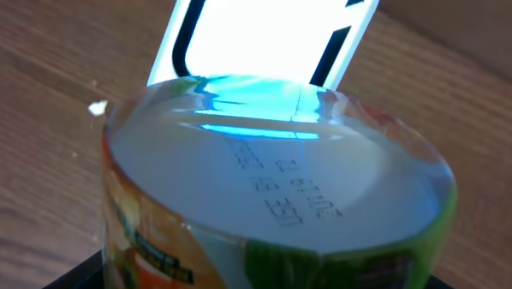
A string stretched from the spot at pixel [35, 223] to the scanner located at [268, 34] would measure 0.192 metres.
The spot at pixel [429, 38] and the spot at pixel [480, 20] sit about 0.044 metres from each other.
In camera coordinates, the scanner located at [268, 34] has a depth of 0.130 metres.
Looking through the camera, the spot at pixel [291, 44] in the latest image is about 0.131 metres away.
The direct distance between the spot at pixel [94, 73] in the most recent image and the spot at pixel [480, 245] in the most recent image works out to 0.310 metres.
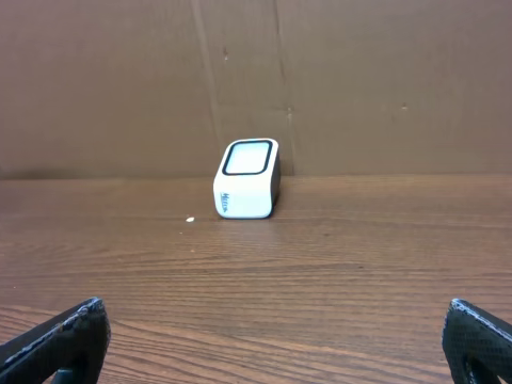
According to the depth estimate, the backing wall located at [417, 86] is 0.526 metres from the camera.
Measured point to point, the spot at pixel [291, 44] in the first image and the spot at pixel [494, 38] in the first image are 0.205 metres apart.
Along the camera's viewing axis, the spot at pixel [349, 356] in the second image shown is 0.291 metres out.
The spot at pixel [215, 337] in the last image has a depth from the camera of 0.333 metres.
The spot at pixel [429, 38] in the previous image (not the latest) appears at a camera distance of 0.226 metres.
